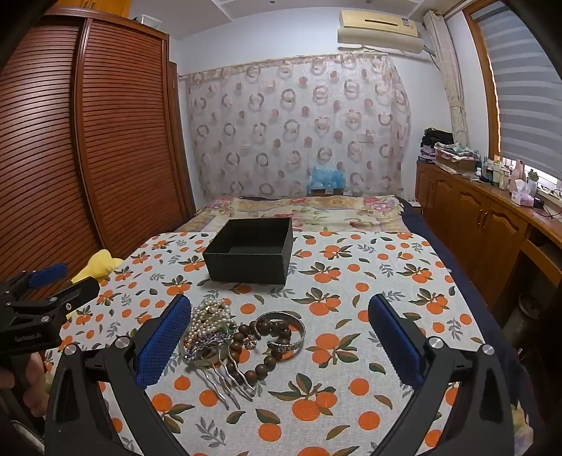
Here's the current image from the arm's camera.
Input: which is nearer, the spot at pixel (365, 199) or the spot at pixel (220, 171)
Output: That's the spot at pixel (365, 199).
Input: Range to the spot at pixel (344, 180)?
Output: 6.8 feet from the camera.
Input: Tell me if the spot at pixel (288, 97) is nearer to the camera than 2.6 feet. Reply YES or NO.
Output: NO
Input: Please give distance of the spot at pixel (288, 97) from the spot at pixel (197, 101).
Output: My estimate is 3.2 feet.
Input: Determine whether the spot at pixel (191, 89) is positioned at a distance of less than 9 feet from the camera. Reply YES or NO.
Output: YES
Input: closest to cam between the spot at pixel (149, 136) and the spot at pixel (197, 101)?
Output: It looks like the spot at pixel (149, 136) is nearer.
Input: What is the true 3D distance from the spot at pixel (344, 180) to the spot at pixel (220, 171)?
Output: It comes to 4.4 feet.
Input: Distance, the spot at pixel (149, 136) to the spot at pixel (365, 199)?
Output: They're about 4.8 feet apart.
